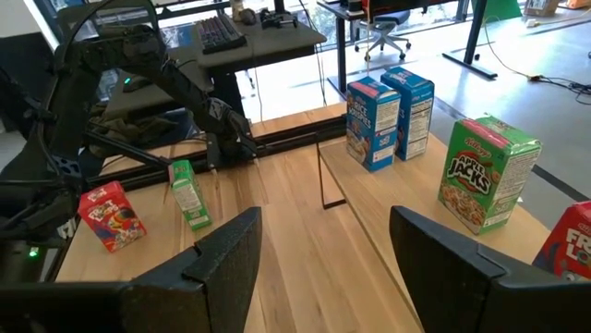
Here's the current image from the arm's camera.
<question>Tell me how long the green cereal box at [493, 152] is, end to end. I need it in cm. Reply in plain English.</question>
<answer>Estimated 12.6 cm.</answer>
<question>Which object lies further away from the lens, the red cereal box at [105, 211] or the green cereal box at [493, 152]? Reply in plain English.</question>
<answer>The red cereal box is the more distant one.</answer>
